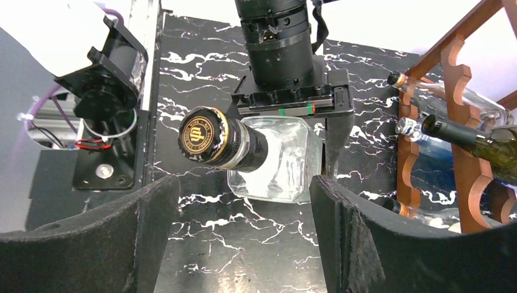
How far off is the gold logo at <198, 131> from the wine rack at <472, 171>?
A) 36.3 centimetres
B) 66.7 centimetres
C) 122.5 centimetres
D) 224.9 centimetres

A

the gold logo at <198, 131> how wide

1.7 centimetres

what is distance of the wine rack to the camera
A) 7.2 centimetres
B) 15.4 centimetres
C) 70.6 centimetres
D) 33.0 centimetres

D

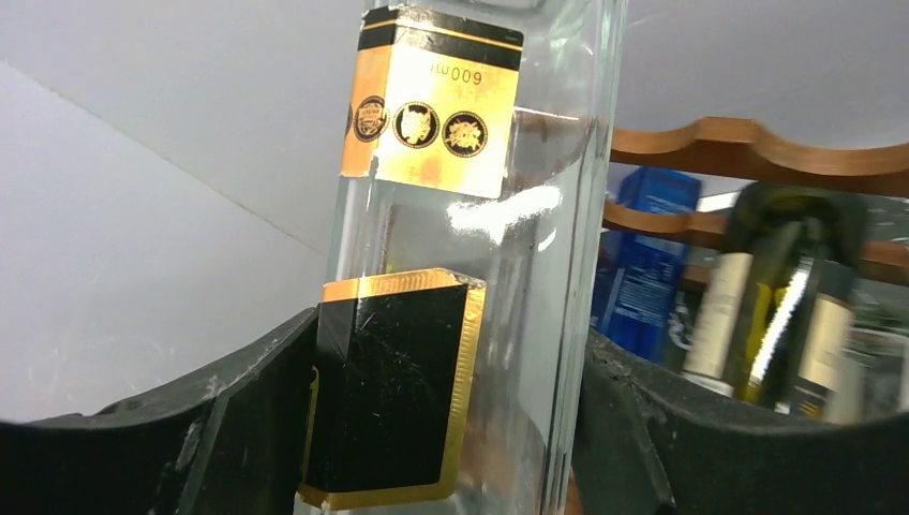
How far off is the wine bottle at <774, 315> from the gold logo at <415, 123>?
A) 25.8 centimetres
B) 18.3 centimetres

A

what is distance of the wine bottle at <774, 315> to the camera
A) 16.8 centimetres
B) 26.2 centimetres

B

